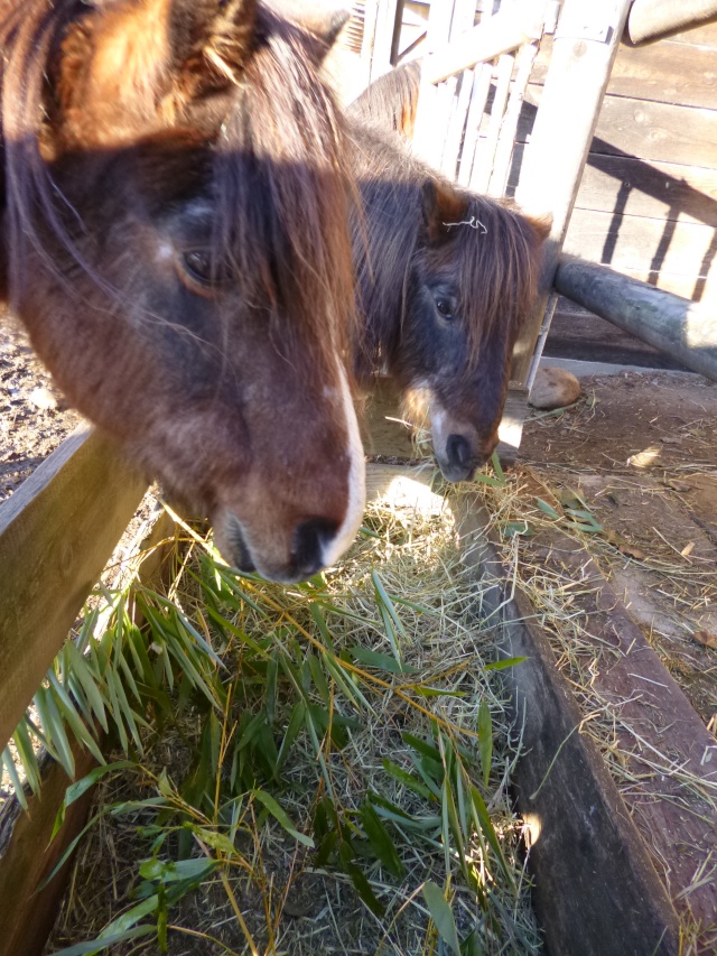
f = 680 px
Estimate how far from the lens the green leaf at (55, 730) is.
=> Approximately 693mm.
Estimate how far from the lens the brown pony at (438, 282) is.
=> Approximately 1223mm.
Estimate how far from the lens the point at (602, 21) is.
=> Approximately 1048mm.
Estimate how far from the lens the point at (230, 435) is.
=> Approximately 609mm.
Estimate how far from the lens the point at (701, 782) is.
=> Approximately 777mm.
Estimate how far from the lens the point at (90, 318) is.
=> Approximately 603mm.
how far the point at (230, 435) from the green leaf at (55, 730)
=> I get 361mm.
